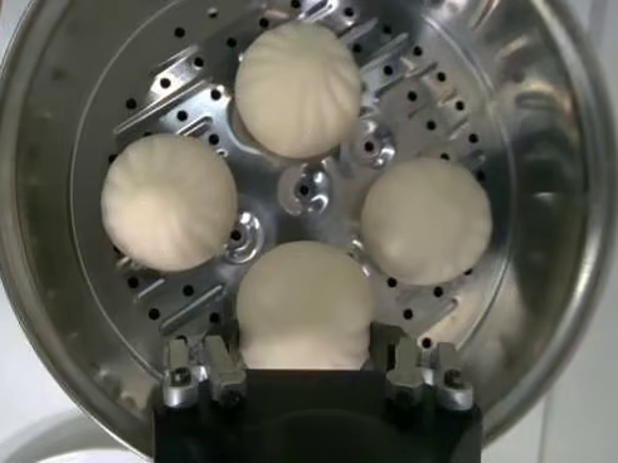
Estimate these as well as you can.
[request] Estimate the true distance between the spot at pixel <246, 393> and the spot at pixel <258, 315>. (in mm) No need to be exact. Format: JSON
[reply] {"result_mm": 81}
[request] Estimate the distance between the camera and the spot at pixel <461, 69>. (in mm) No need to be exact. Format: JSON
[reply] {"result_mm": 282}
[request] Which is closest to the camera between the spot at pixel <164, 344> and the spot at pixel <246, 393>? Format: JSON
[reply] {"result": "spot at pixel <246, 393>"}
[request] How far does the spot at pixel <286, 89> lie from the point of view of this shot (mm)? No need to be exact. Format: JSON
[reply] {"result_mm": 227}
